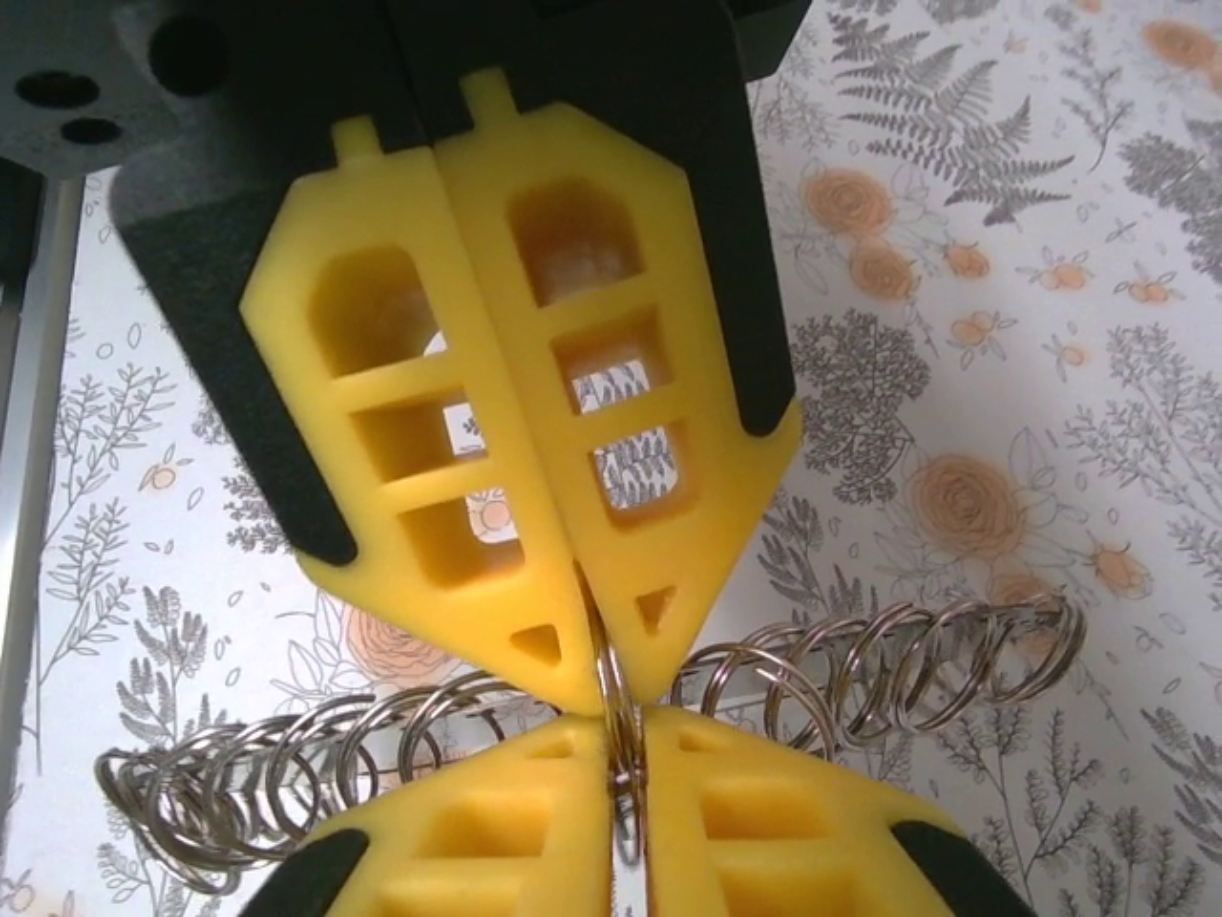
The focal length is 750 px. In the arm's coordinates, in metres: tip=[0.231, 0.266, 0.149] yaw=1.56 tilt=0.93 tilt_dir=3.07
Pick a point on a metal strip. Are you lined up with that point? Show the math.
Metal strip: pixel (41, 323)
Going straight down, the gripper lands at: (587, 806)
Gap right in the image ≈ -0.208 m
Gap up in the image ≈ 0.169 m
Image right, in the arm's axes = (cos(yaw), sin(yaw)) = (cos(1.56), sin(1.56)) = (0.011, 1.000)
Image up, in the arm's axes = (-sin(yaw), cos(yaw)) = (-1.000, 0.011)
Move = gap right × image right + gap up × image up = -0.208 × (0.011, 1.000) + 0.169 × (-1.000, 0.011) = (-0.171, -0.206) m
Target = tip + move = (0.231, 0.266) + (-0.171, -0.206) = (0.060, 0.060) m
Distance to move = √((-0.171)² + (-0.206)²) = 0.268 m
Lined up (within 0.02 m)? 0.268 ≥ 0.02, so no
